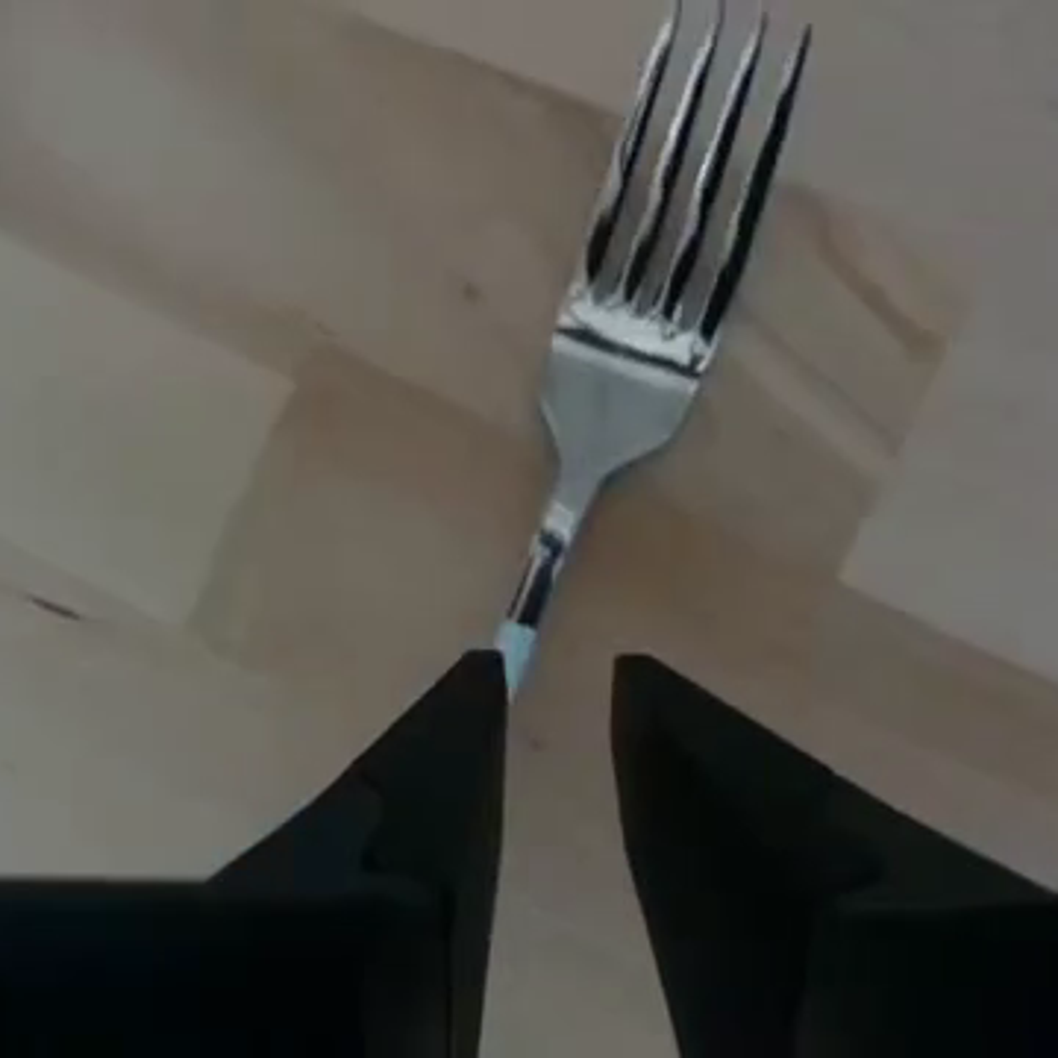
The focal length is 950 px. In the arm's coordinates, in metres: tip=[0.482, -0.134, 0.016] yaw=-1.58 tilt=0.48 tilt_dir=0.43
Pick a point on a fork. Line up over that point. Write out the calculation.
Fork: pixel (630, 354)
Spot straight below the gripper: (593, 693)
Offset right in the picture ≈ 0.006 m
Offset up in the picture ≈ 0.044 m
Picture right, in the arm's axes = (cos(yaw), sin(yaw)) = (cos(-1.58), sin(-1.58)) = (-0.009, -1.000)
Picture up, in the arm's axes = (-sin(yaw), cos(yaw)) = (1.000, -0.009)
Move = offset right × picture right + offset up × picture up = 0.006 × (-0.009, -1.000) + 0.044 × (1.000, -0.009) = (0.044, -0.006) m
New position = tip + move = (0.482, -0.134) + (0.044, -0.006) = (0.526, -0.140) m
Distance to move = √(0.044² + (-0.006)²) = 0.044 m
Lined up before the move (within 0.02 m)? 0.044 ≥ 0.02, so no
